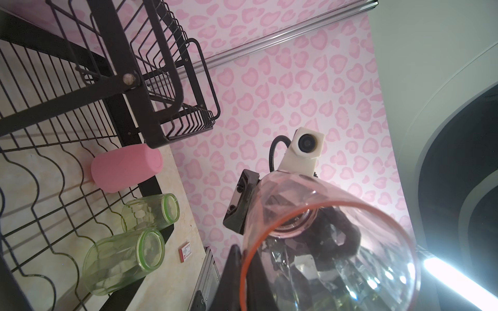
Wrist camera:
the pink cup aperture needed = 7.1 cm
